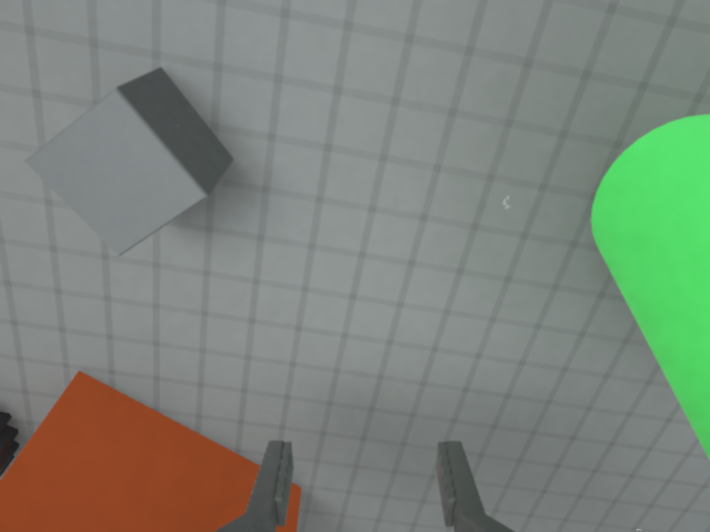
22 centimeters: is the cube @ 133,161 farther than that from the camera?
no
Camera distance of the spot at 545,54? No need to be exact.
13 centimeters
Any idea how far the cube @ 133,161 is from the spot at 58,322? No need to be exact.
8 centimeters
What's the camera's distance to the spot at 218,284? No need to be exact.
16 centimeters
Is the spot at 58,322 more than 11 centimeters from where the picture was taken?
yes
Which has the larger distance to the camera, the spot at 35,372 or the spot at 535,230?
the spot at 35,372
